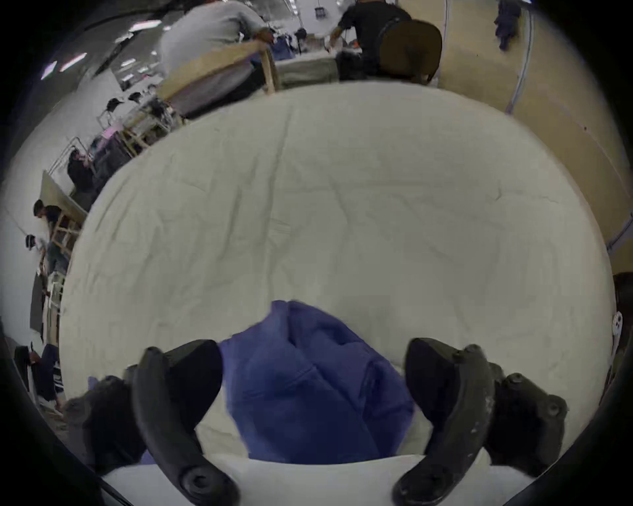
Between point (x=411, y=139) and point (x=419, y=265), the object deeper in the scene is point (x=411, y=139).
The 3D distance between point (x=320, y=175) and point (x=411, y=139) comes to 0.147 m.
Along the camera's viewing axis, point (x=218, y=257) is 0.154 m out.
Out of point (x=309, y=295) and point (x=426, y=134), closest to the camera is point (x=309, y=295).
